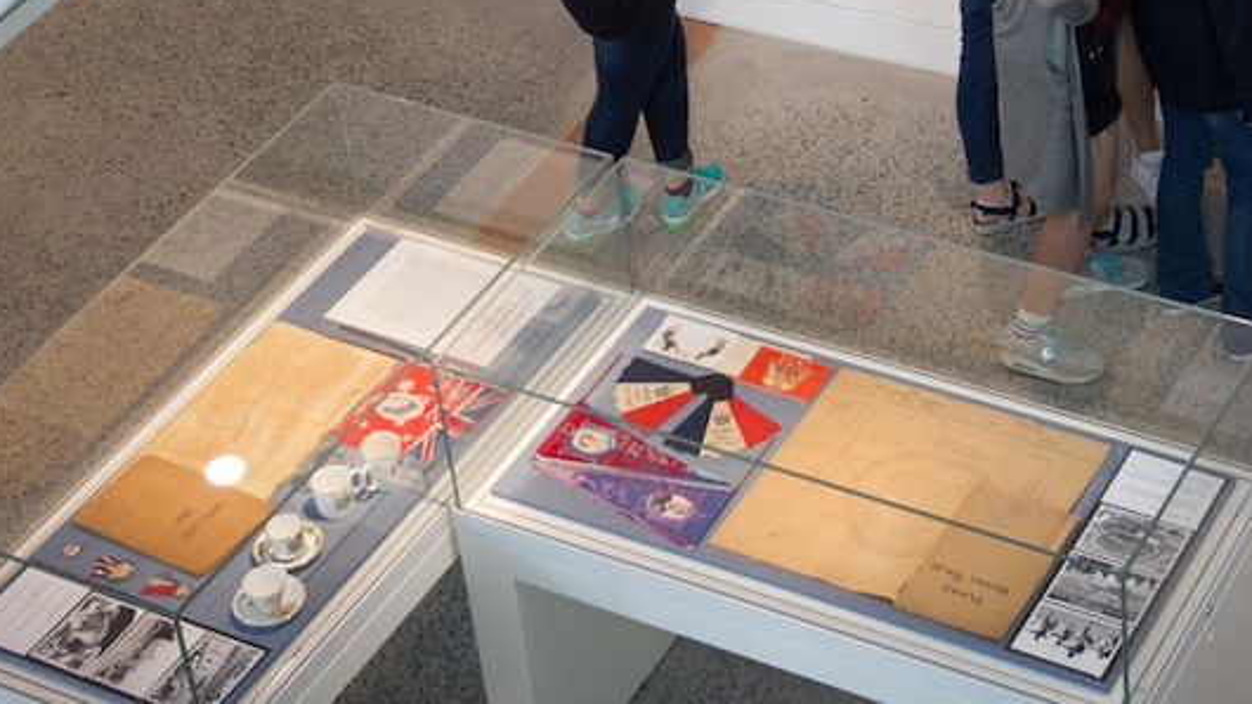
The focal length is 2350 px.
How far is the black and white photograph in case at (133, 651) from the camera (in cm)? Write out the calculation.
Endpoints: (173, 621), (108, 687)
Real size ≈ 17.0 cm
Size in the image = √((173 − 108)² + (687 − 621)²) = 93 px
Depth = focal length × real size ÷ size in the image = 2350 × 17.0 ÷ 93 = 429.6 cm
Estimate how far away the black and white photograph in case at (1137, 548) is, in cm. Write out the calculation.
Endpoints: (1084, 529), (1179, 559)
Real size ≈ 17.9 cm
Size in the image = √((1179 − 1084)² + (559 − 529)²) = 100 px
Depth = focal length × real size ÷ size in the image = 2350 × 17.9 ÷ 100 = 420.6 cm
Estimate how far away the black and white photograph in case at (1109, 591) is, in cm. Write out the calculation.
Endpoints: (1052, 579), (1149, 608)
Real size ≈ 17.8 cm
Size in the image = √((1149 − 1052)² + (608 − 579)²) = 101 px
Depth = focal length × real size ÷ size in the image = 2350 × 17.8 ÷ 101 = 414.2 cm
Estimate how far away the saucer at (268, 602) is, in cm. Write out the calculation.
Endpoints: (231, 599), (306, 599)
Real size ≈ 13.9 cm
Size in the image = 306 − 231 = 75 px
Depth = focal length × real size ÷ size in the image = 2350 × 13.9 ÷ 75 = 435.5 cm
